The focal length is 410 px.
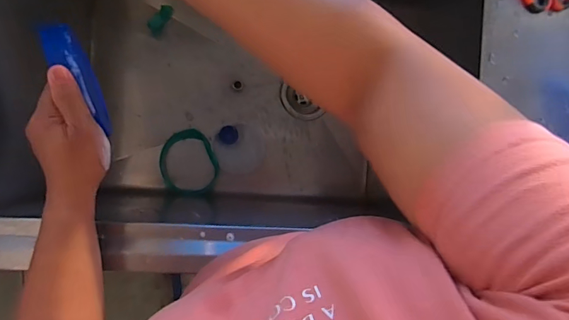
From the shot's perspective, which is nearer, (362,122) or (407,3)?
(362,122)

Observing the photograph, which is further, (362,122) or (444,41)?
(444,41)

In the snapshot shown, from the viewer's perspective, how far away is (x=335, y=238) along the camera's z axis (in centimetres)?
26.7

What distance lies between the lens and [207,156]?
856 millimetres

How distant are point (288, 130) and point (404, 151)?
0.66 metres

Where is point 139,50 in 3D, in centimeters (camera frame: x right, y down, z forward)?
(-38.3, -28.7, 106.7)

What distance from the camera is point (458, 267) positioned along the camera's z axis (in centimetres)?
21.0

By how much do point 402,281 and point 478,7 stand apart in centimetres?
47.4

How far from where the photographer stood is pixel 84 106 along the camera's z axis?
1.216 ft

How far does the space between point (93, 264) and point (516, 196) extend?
0.36m

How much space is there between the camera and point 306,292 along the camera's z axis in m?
0.25

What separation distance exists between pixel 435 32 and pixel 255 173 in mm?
449

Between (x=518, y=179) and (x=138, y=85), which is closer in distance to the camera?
(x=518, y=179)

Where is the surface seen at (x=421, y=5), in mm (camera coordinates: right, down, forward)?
(232, -261, 692)

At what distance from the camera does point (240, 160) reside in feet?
2.90

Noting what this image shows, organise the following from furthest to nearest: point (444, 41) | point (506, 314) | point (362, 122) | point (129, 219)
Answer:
point (129, 219)
point (444, 41)
point (362, 122)
point (506, 314)

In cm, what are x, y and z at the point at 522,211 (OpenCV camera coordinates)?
(10.6, 2.3, 18.4)

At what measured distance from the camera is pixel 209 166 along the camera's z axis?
33.72 inches

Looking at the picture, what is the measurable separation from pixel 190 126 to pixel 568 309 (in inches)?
30.00

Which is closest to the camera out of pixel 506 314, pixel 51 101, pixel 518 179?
pixel 506 314

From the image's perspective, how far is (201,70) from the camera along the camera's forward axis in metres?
0.84

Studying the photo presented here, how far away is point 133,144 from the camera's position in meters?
1.12

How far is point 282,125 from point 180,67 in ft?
0.81
